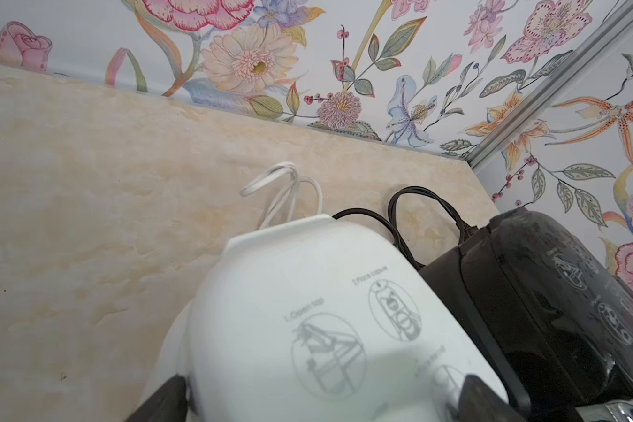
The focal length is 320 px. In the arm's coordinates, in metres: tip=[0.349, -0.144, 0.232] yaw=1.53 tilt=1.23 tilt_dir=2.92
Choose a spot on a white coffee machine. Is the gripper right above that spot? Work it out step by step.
White coffee machine: at (317, 332)
Spot straight below the gripper: (325, 395)
Gap right in the picture ≈ -0.008 m
Gap up in the picture ≈ 0.013 m
Picture right, in the arm's axes = (cos(yaw), sin(yaw)) = (cos(1.53), sin(1.53)) = (0.041, 0.999)
Picture up, in the arm's axes = (-sin(yaw), cos(yaw)) = (-0.999, 0.041)
Move = gap right × picture right + gap up × picture up = -0.008 × (0.041, 0.999) + 0.013 × (-0.999, 0.041) = (-0.013, -0.007) m
Goal = tip + move = (0.349, -0.144) + (-0.013, -0.007) = (0.336, -0.151) m
Distance to move = √((-0.013)² + (-0.007)²) = 0.015 m
Lined up (within 0.02 m)? 0.015 < 0.02, so yes
